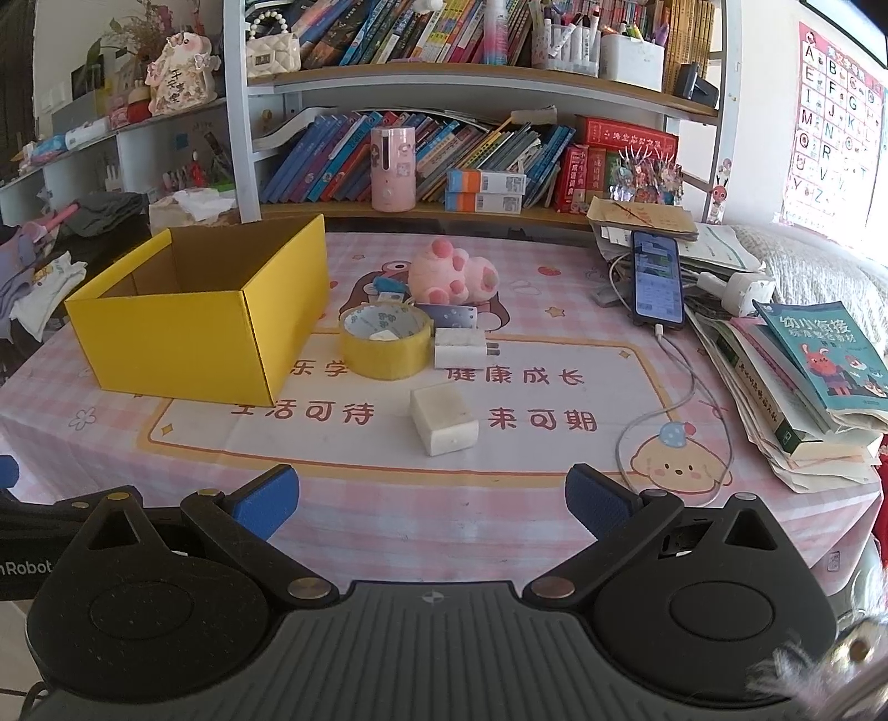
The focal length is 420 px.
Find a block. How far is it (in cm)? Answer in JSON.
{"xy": [444, 419], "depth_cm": 31.8}
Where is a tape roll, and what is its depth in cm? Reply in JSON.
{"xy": [385, 346], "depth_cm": 37.7}
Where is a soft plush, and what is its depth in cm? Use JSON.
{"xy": [453, 274], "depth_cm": 46.6}
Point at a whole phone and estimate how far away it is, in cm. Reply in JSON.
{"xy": [657, 283], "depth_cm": 49.3}
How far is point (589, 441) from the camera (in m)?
0.331
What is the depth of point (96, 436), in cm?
31.1
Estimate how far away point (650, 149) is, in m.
0.680
